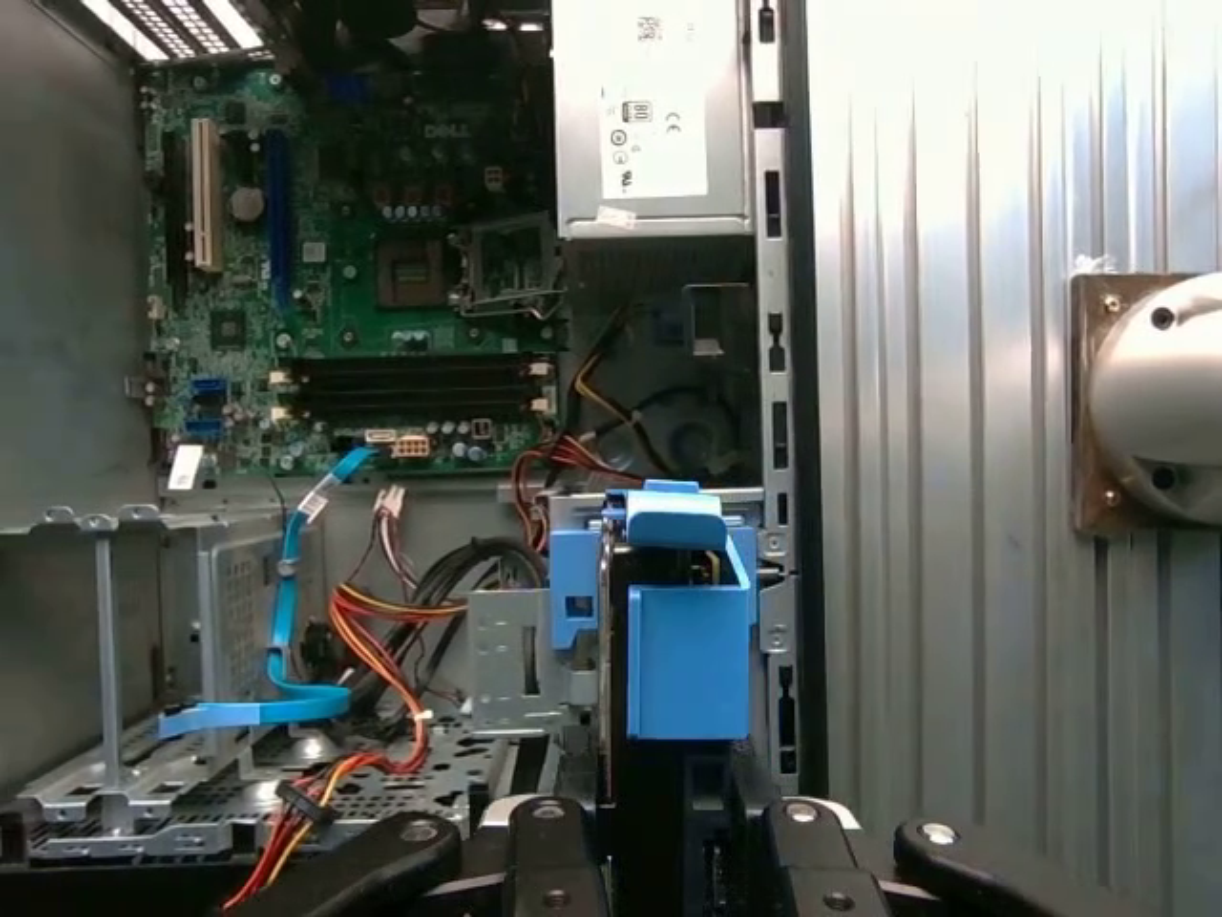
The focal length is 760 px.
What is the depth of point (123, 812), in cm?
31.0
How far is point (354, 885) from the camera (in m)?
0.091
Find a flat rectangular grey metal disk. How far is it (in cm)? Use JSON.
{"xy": [611, 660], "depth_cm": 12.6}
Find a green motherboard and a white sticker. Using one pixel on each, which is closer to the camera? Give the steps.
Green motherboard: at (382, 251), depth: about 44.4 cm
White sticker: at (650, 113), depth: about 30.7 cm
Comparison: 30.7 < 44.4
Closer: white sticker
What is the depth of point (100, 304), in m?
0.406
